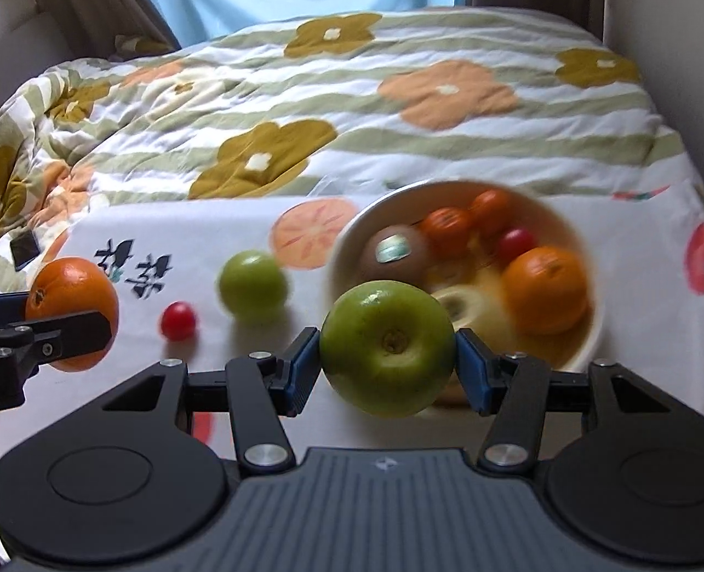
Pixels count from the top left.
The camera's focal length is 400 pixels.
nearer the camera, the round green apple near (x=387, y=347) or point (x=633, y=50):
round green apple near (x=387, y=347)
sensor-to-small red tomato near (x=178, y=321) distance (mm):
309
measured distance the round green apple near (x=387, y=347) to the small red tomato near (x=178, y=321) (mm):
239
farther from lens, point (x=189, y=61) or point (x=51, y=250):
point (x=189, y=61)
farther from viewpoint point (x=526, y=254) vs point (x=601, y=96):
point (x=601, y=96)
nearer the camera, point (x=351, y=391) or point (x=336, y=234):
point (x=351, y=391)
